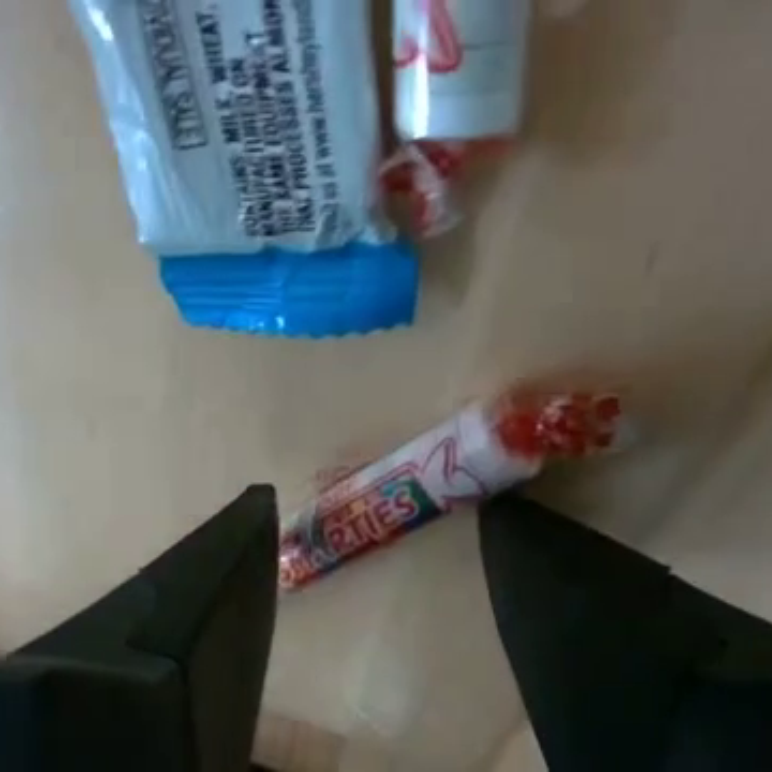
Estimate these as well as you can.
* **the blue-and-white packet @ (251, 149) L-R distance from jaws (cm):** 1.7 to the left
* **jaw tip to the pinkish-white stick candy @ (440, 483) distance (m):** 0.014
